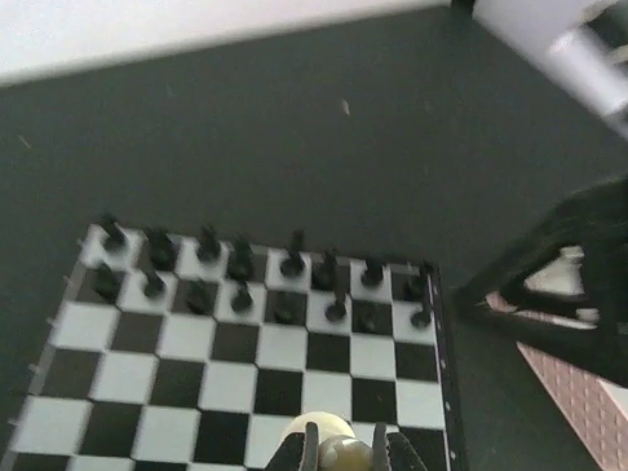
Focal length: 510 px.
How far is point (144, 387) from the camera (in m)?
0.307
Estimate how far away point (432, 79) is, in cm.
59.8
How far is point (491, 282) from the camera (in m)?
0.203
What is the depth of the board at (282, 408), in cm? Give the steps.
True size ≈ 26.6 cm
Edge pixels: (22, 408), (455, 408)
Apparent size = 455 - 22 = 433 px
Depth = focal length * true size / apparent size = 510 * 26.6 / 433 = 31.3 cm
